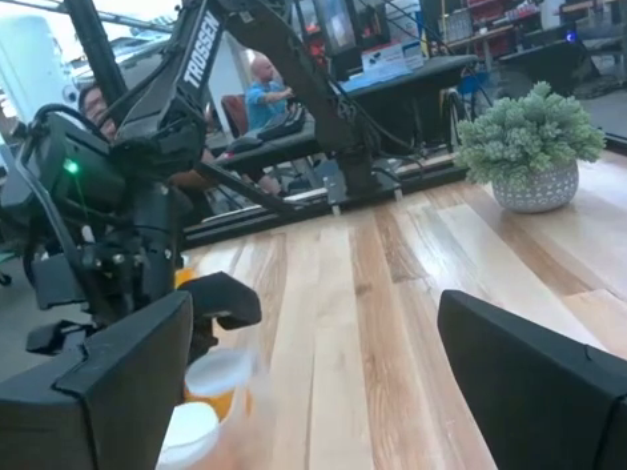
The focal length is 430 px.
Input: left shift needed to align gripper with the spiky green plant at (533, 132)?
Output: No.
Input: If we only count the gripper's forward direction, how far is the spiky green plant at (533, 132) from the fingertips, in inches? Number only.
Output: 14.4
